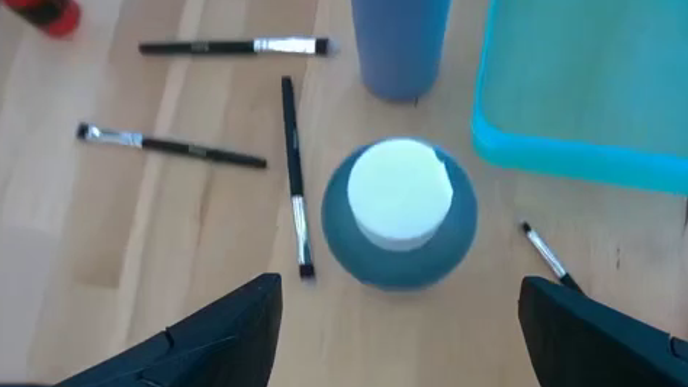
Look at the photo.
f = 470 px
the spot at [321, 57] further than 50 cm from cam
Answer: No
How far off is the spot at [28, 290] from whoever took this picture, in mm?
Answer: 298 mm
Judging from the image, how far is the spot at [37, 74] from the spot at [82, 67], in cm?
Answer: 3.3 cm
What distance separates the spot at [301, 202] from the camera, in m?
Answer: 0.288 m
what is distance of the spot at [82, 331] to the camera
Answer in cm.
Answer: 28.8 cm
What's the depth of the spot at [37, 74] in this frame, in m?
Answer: 0.335 m
